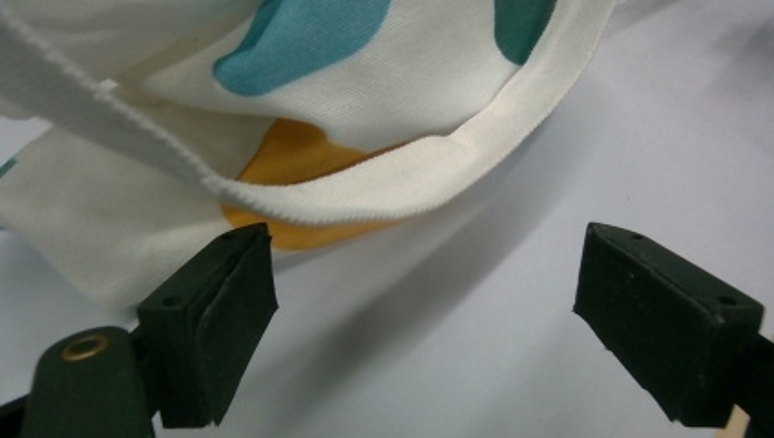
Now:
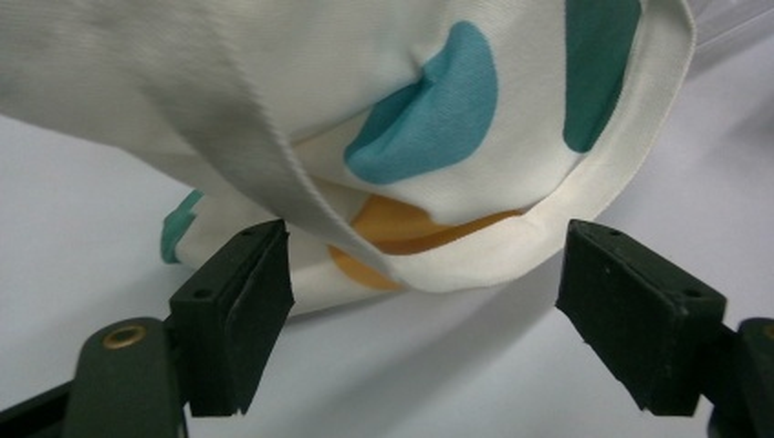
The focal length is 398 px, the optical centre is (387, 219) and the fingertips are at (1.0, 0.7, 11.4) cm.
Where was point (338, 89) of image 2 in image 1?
out of view
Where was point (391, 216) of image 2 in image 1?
[288, 147]
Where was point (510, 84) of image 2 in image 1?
out of view
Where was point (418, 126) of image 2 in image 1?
[294, 4]
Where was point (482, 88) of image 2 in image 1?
out of view
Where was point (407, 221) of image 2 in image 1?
[305, 150]
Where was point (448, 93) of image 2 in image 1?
out of view
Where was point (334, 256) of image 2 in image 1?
[228, 213]
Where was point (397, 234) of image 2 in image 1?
[295, 171]
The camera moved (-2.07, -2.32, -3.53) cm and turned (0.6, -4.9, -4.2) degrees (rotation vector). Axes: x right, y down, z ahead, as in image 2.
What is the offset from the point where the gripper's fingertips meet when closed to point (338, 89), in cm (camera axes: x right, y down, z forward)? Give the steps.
Same point in image 1: out of view, so can't triangulate
Depth ≈ 11.4 cm
Right of the camera = (x − centre x) × depth ÷ focal length = (338 − 387) × 11.4 ÷ 398 = -1.4 cm
Down from the camera = (y − centre y) × depth ÷ focal length = (89 − 219) × 11.4 ÷ 398 = -3.7 cm
From the fingertips = (right, down, depth) − fingertips = (-1.4, -3.7, 11.4) − (1.0, 0.7, 11.4) = (-2.4, -4.4, 0.0) cm
Between the fingers? no
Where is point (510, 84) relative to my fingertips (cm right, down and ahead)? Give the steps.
Same point in image 1: out of view, so can't triangulate
Depth ≈ 14.1 cm
Right of the camera = (x − centre x) × depth ÷ focal length = (510 − 387) × 14.1 ÷ 398 = 4.4 cm
Down from the camera = (y − centre y) × depth ÷ focal length = (84 − 219) × 14.1 ÷ 398 = -4.8 cm
From the fingertips = (right, down, depth) − fingertips = (4.4, -4.8, 14.1) − (1.0, 0.7, 11.4) = (3.4, -5.5, 2.7) cm
Between the fingers? no
